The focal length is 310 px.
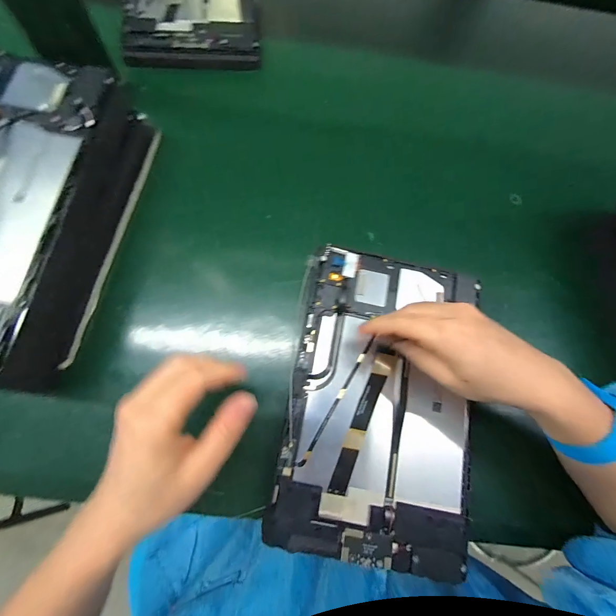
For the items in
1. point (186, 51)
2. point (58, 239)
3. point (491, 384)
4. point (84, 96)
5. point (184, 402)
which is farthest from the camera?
point (186, 51)

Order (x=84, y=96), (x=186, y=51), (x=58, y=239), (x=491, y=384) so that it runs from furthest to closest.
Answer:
(x=186, y=51) > (x=84, y=96) > (x=58, y=239) > (x=491, y=384)

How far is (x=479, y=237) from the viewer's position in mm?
480

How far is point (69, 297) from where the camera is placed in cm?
23.7

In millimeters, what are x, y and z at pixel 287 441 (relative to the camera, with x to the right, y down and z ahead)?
(-16, 102, 237)

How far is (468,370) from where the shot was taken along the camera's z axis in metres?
0.181

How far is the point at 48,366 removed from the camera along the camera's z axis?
234 mm

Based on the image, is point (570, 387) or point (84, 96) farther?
point (84, 96)

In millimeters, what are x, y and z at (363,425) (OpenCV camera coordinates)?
(44, 94, 248)

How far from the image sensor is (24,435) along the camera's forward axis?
251mm

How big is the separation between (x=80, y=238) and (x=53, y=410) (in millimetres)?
154

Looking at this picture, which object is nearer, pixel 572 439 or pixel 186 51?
pixel 572 439

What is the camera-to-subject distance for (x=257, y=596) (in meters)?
0.227

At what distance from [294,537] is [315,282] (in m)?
0.195

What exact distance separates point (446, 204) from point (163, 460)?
551 millimetres

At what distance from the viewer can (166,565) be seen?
337mm

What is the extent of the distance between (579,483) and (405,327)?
0.185 meters

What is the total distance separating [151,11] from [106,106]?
0.217 m

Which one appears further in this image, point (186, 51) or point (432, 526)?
point (186, 51)

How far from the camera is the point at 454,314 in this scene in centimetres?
18.6

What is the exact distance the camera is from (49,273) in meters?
0.214

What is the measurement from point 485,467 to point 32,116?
0.443m

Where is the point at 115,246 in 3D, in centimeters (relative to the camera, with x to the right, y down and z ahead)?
(-17.5, -5.6, 28.1)
